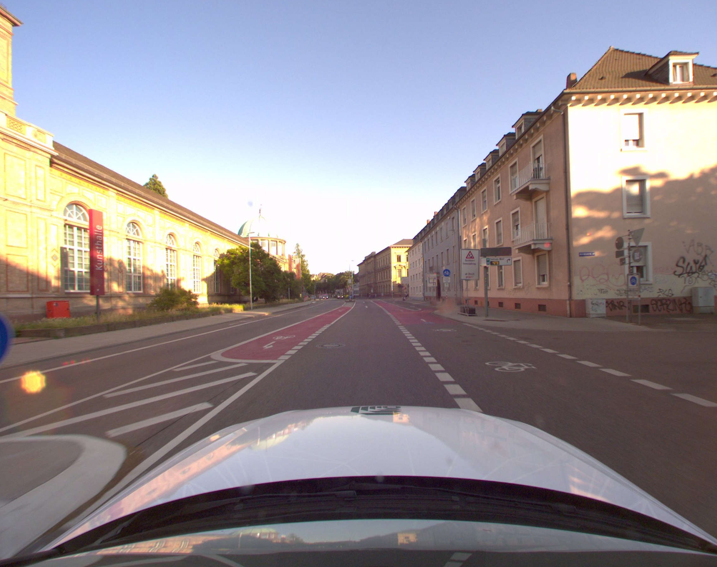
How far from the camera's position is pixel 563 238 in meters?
16.0

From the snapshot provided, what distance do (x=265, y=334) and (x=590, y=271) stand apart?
16.0 metres

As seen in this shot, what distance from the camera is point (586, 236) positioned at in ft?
49.6

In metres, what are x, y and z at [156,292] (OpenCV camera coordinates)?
(-14.67, 0.67, 22.96)

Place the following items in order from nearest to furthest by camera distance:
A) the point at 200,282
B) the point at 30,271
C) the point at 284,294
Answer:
the point at 30,271 < the point at 200,282 < the point at 284,294

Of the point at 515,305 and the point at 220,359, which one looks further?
the point at 515,305

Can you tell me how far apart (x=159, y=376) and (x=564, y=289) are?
18.0 meters

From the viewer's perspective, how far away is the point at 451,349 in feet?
25.8

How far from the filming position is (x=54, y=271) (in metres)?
18.7

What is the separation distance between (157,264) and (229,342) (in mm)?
22080

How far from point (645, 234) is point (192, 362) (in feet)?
67.6

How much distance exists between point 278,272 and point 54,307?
23.8 meters

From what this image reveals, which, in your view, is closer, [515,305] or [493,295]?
[515,305]

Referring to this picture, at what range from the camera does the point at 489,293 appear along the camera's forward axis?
2629 centimetres

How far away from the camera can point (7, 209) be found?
15.8m

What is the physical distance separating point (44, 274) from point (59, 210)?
14.6ft

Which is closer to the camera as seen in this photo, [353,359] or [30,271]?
[353,359]

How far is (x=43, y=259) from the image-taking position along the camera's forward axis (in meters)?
17.2

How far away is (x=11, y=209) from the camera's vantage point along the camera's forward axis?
16.0 metres

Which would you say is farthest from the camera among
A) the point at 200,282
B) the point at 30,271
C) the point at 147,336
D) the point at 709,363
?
the point at 200,282

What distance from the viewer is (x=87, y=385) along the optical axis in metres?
6.00

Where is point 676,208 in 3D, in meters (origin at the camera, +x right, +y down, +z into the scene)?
(16.30, -3.79, 14.99)

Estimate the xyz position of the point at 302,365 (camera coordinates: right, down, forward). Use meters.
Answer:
(-1.19, 1.74, 6.59)
